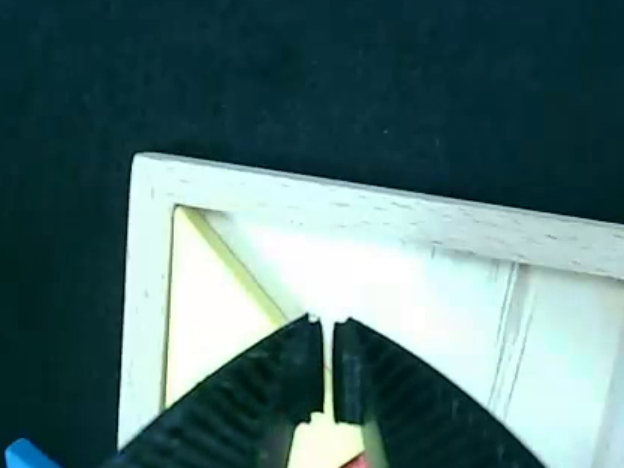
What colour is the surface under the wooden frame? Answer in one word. Black
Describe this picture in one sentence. Two dark gripper fingers reach over a pale wooden tray holding a yellow piece, on a dark surface with a bit of something blue at the lower left.
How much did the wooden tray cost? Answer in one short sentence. The photo can't tell us what the tray cost.
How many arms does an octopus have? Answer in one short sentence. An octopus has eight arms.
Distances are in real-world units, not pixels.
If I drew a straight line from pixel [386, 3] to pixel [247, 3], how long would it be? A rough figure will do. 3 cm
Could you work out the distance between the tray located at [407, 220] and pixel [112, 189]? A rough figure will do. 7 cm
